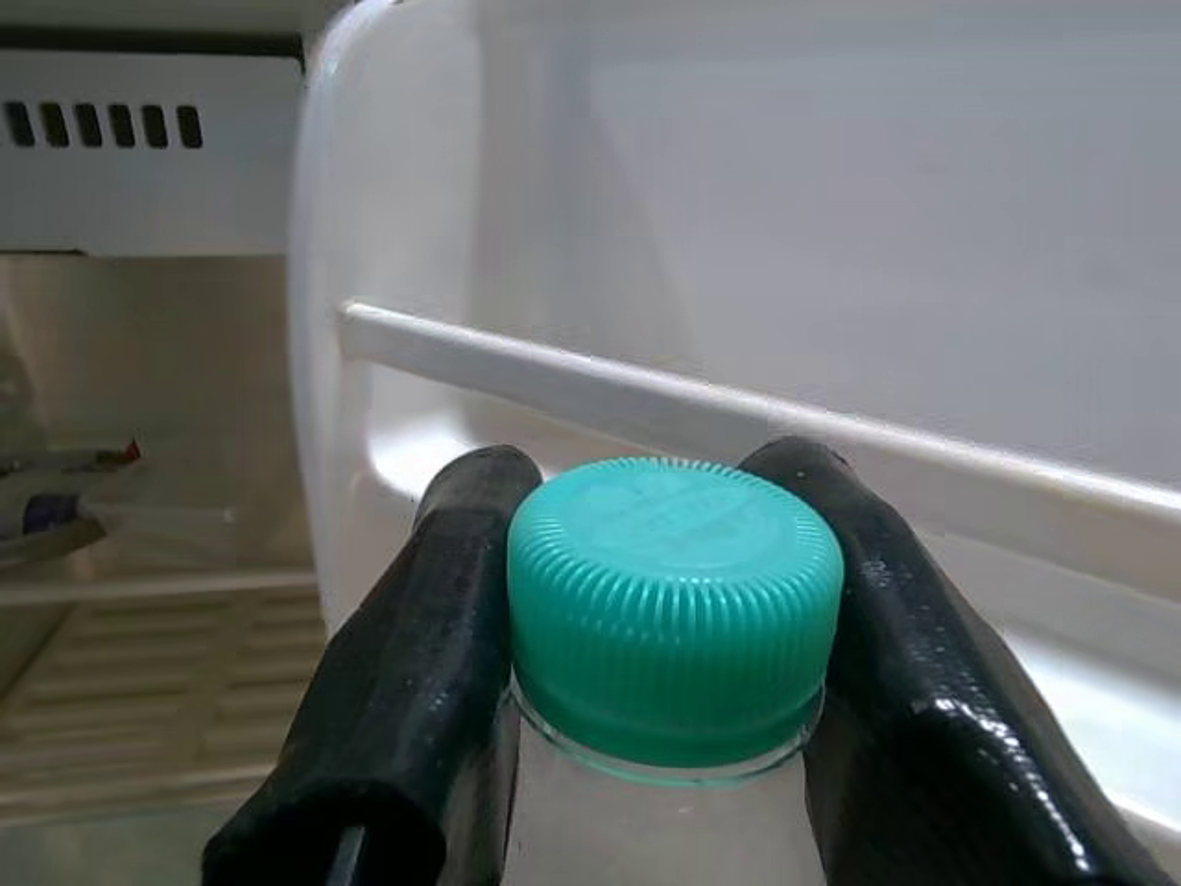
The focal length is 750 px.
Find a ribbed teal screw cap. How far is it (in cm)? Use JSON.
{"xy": [674, 586], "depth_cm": 6.0}
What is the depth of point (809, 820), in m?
0.072
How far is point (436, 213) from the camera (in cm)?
22.3
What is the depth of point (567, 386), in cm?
16.6
